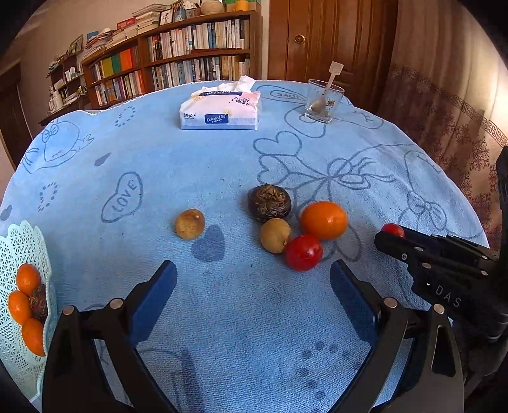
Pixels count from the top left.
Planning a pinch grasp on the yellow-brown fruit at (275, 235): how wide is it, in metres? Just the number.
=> 0.025
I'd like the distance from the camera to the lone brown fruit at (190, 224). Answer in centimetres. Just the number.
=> 15.6
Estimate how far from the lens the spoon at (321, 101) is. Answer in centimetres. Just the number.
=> 30.6
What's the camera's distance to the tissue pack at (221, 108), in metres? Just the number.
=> 0.268
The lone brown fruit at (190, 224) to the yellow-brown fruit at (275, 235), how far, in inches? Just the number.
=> 2.8
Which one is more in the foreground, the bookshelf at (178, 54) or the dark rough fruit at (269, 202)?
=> dark rough fruit
